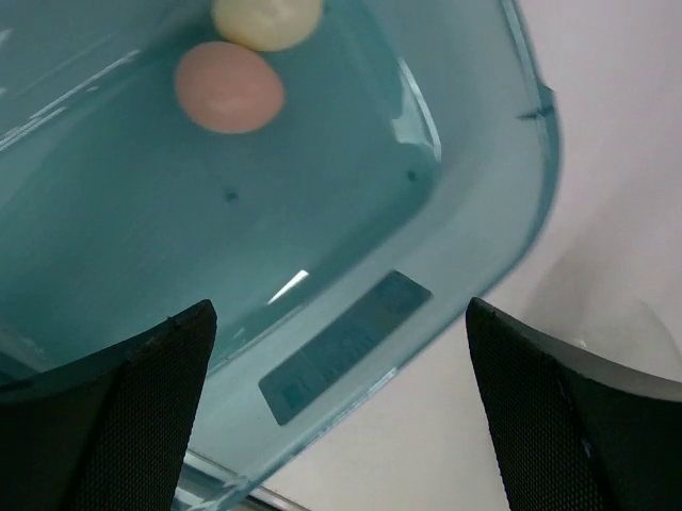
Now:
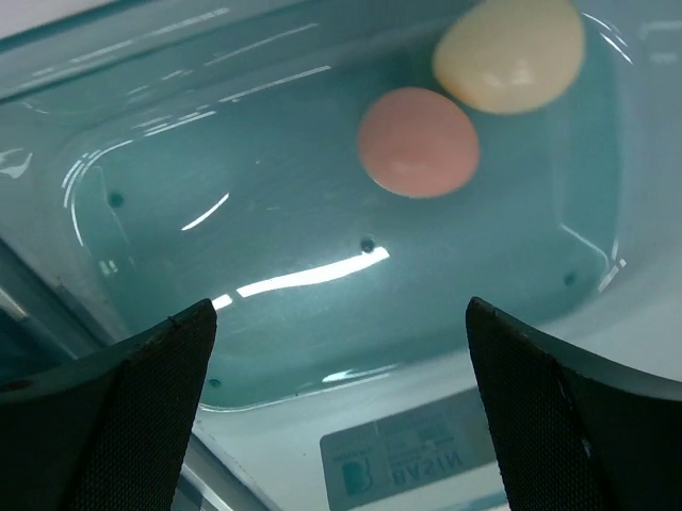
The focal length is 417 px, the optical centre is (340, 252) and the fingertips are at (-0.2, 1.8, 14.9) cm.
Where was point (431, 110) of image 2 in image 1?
[223, 54]
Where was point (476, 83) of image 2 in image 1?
[252, 26]
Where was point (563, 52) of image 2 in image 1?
out of view
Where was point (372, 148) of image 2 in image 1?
[189, 98]
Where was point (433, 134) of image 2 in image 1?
[231, 71]
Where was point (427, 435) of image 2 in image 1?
[344, 337]
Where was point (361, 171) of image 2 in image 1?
[192, 125]
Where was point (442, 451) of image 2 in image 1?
[358, 341]
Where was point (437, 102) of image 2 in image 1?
[226, 48]
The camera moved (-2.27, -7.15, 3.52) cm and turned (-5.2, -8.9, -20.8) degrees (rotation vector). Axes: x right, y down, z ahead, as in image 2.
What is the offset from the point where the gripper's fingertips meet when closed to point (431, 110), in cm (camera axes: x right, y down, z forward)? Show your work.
Match in image 1: (223, 54)
Lens distortion: small
Corrected for the turn = (223, 54) rotated by (5.2, 8.9, 20.8) degrees = (371, -8)
Disparity in y = -8 − 110 = -118 px
Pixels from centre = -8 − 252 = -260 px
Depth = (focal length × move down − pixels from centre × move ahead) / disparity = (417 × (-7.15) − (-260) × 3.52) / (-118) = (-2981.55 − (-915.2)) / (-118) = -2066.35 / (-118) = 17.5 cm
Right of the camera = (x − centre x) × depth / focal length = (431 − 340) × 17.5 / 417 = 3.8 cm
Down from the camera = (y − centre y) × depth / focal length = (110 − 252) × 17.5 / 417 = -6.0 cm
From the fingertips = (right, down, depth) − fingertips = (3.8, -6.0, 17.5) − (-0.2, 1.8, 14.9) = (4.0, -7.8, 2.6) cm
Between the fingers? no
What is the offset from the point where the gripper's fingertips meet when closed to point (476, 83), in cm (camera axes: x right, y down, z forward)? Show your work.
Match in image 1: (252, 26)
Lens distortion: small
Corrected for the turn = (252, 26) rotated by (5.2, 8.9, 20.8) degrees = (410, -30)
Disparity in y = -30 − 83 = -113 px
Pixels from centre = -30 − 252 = -282 px
Depth = (focal length × move down − pixels from centre × move ahead) / disparity = (417 × (-7.15) − (-282) × 3.52) / (-113) = (-2981.55 − (-992.64)) / (-113) = -1988.91 / (-113) = 17.6 cm
Right of the camera = (x − centre x) × depth / focal length = (476 − 340) × 17.6 / 417 = 5.7 cm
Down from the camera = (y − centre y) × depth / focal length = (83 − 252) × 17.6 / 417 = -7.1 cm
From the fingertips = (right, down, depth) − fingertips = (5.7, -7.1, 17.6) − (-0.2, 1.8, 14.9) = (5.9, -8.9, 2.7) cm
Between the fingers? no
